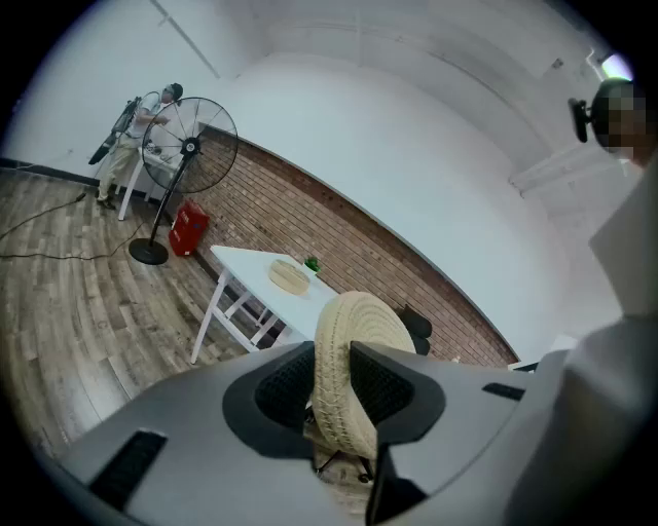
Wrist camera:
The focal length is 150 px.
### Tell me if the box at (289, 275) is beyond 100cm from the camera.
Nope

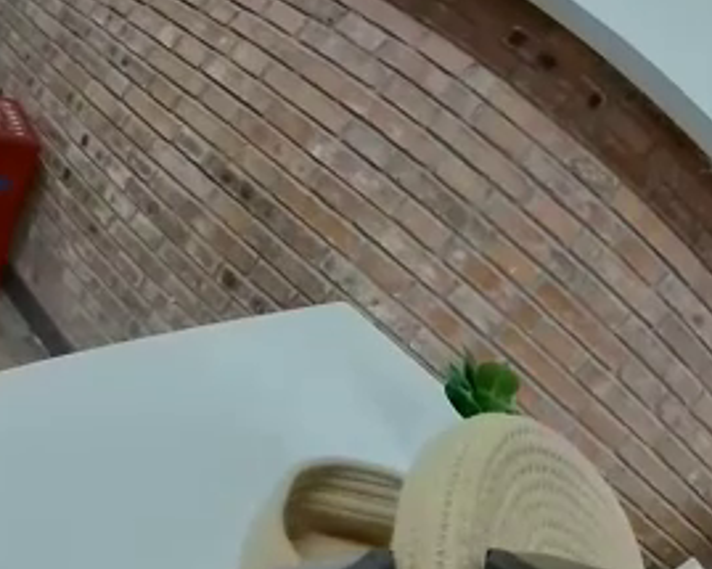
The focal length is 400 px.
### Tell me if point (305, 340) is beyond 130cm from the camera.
Nope

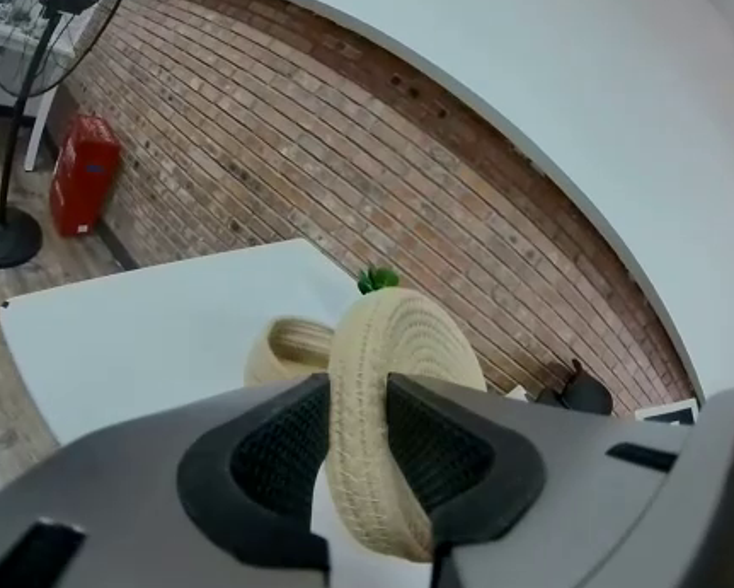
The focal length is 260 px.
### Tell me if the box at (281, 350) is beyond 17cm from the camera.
Yep

